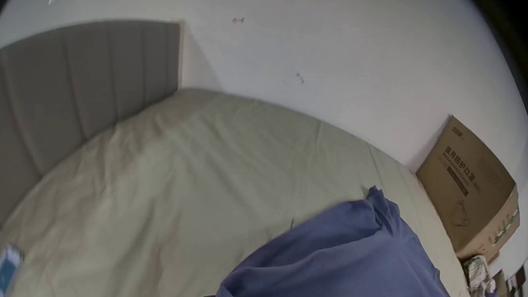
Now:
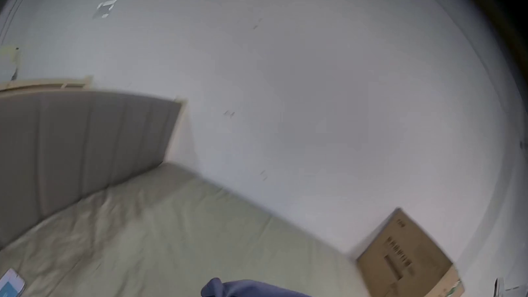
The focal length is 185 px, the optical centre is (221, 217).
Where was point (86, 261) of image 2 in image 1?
[94, 202]
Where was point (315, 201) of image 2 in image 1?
[363, 102]
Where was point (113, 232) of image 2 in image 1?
[129, 160]
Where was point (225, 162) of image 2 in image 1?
[250, 71]
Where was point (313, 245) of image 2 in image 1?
[372, 152]
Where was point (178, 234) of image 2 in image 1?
[215, 144]
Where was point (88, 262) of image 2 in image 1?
[97, 202]
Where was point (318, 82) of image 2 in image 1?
out of view
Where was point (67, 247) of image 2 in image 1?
[71, 193]
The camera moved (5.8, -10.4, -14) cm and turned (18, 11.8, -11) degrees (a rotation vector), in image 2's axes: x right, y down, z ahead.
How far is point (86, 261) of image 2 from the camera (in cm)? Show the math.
Match in image 1: (94, 202)
Lens distortion: too large to triangulate
Depth by eye ≈ 37.0 cm
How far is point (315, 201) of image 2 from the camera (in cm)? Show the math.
Match in image 1: (363, 102)
Lens distortion: too large to triangulate
Depth by eye ≈ 101.9 cm
